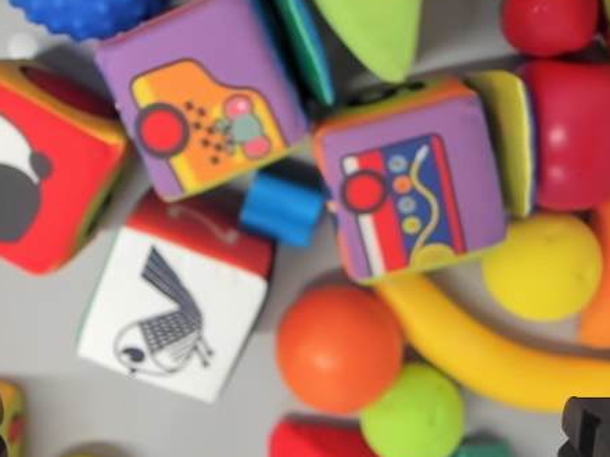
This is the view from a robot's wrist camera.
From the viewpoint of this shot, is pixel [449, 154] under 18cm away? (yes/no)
No
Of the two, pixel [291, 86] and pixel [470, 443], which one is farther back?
pixel [470, 443]
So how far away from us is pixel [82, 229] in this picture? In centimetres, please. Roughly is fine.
35
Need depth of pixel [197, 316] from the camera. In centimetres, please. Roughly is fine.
35
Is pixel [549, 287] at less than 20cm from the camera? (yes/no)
No
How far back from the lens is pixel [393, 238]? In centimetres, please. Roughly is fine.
34
